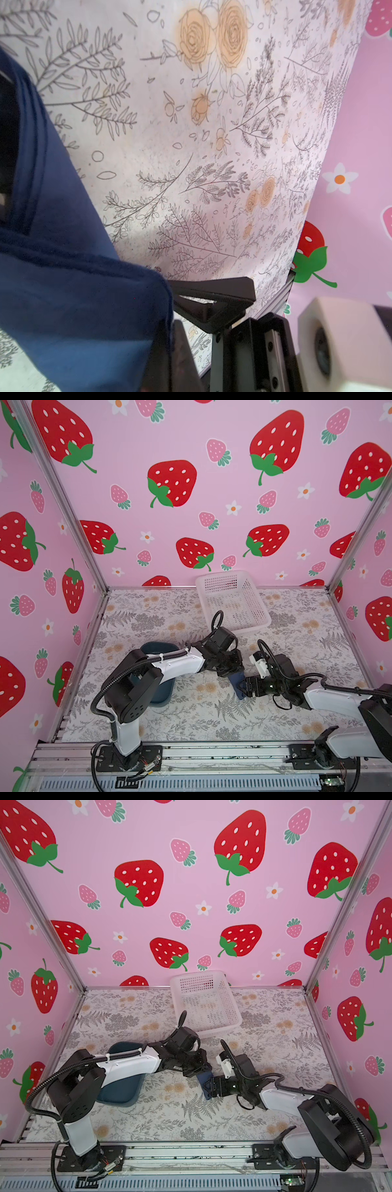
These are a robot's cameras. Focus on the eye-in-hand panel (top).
**Question:** Less than 20 inches between the lens and the spot at pixel (262, 165)?
**Answer:** yes

**Question:** What's the depth of the spot at pixel (71, 77) in this frame? Roughly is fine.
**Answer:** around 4 inches

**Question:** Pick the nearer of the spot at pixel (104, 91) and the spot at pixel (241, 64).
**Answer:** the spot at pixel (104, 91)

**Question:** Less than 8.7 inches between the lens and the spot at pixel (264, 253)?
**Answer:** no

**Question:** What is the distance between the camera and the spot at pixel (207, 81)? Roughly is fine.
**Answer:** around 6 inches

